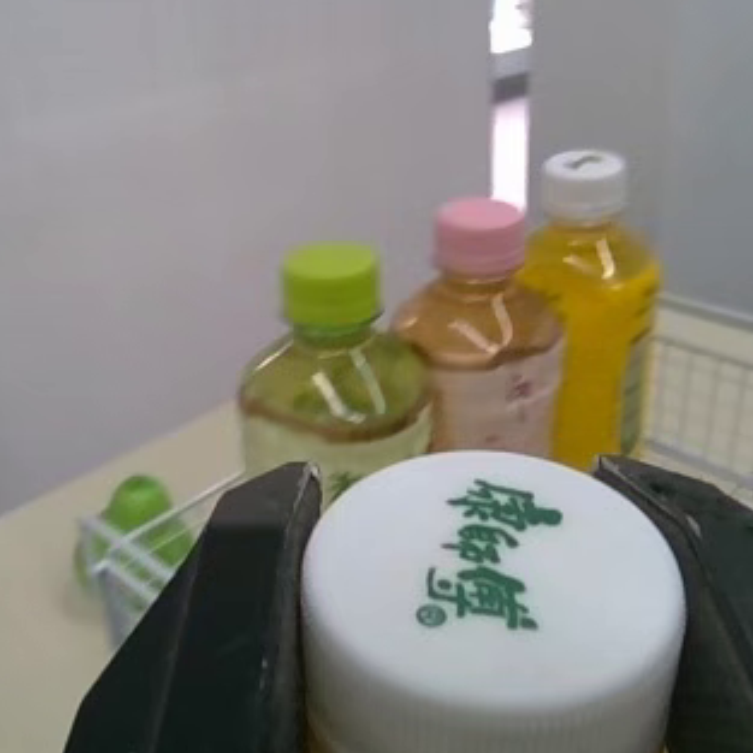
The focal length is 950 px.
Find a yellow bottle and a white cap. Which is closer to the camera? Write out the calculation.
Yellow bottle: at (597, 273), depth ≈ 36.5 cm
White cap: at (496, 605), depth ≈ 7.3 cm
Depths: 7.3 < 36.5
Closer: white cap
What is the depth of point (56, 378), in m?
0.823
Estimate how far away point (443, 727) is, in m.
0.068
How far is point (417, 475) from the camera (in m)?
0.089
